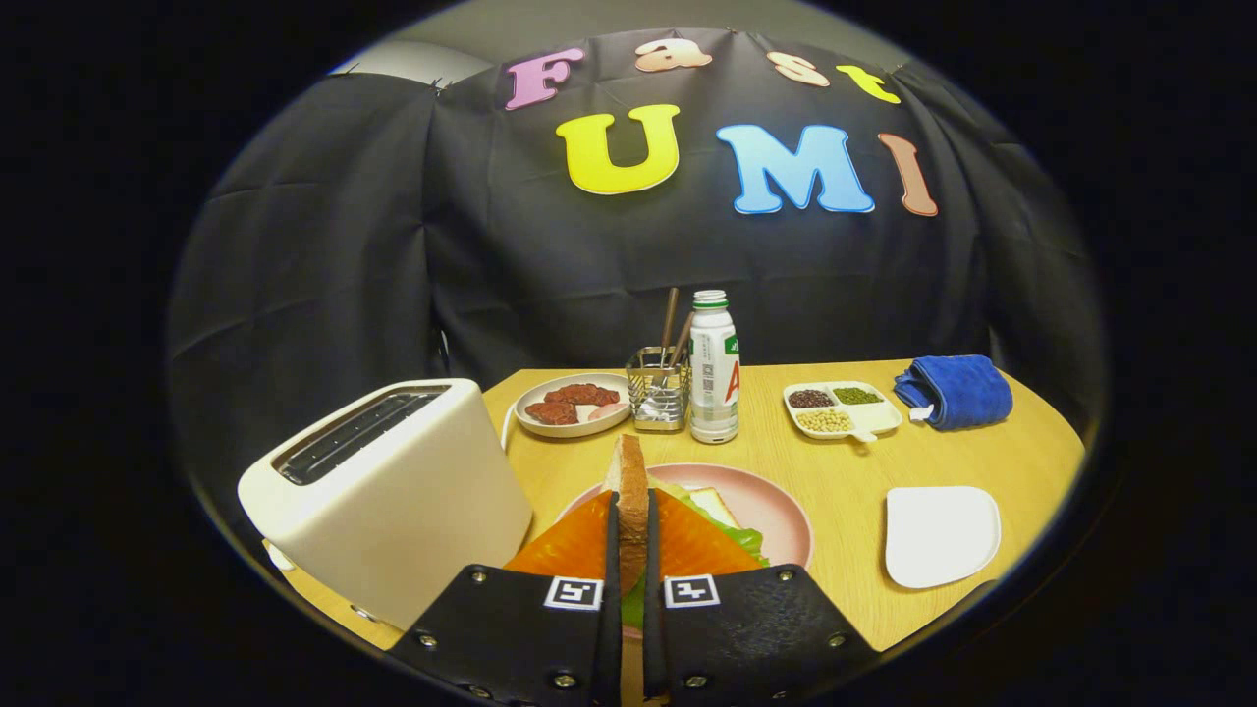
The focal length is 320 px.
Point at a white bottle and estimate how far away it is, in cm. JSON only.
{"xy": [714, 367], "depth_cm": 35.6}
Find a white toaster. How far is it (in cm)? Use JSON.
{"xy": [394, 481], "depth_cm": 12.1}
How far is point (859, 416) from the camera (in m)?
0.353
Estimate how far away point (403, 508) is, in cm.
12.1
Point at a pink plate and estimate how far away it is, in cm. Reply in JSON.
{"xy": [781, 511], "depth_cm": 23.9}
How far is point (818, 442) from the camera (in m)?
0.348
